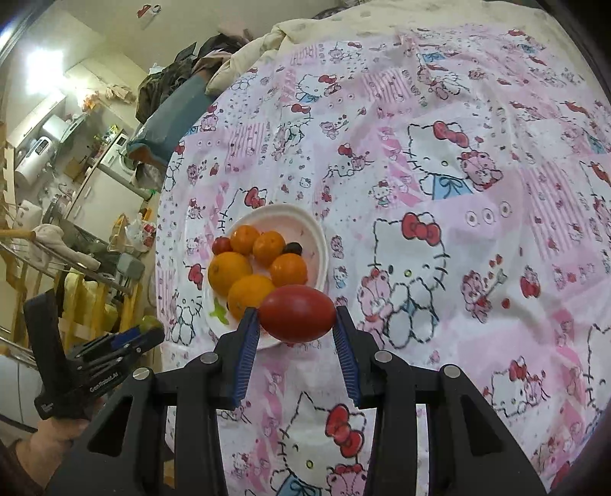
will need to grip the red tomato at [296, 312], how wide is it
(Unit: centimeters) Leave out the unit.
3.9
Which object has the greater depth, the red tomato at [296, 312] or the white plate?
white plate
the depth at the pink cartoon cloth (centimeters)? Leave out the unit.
22.7
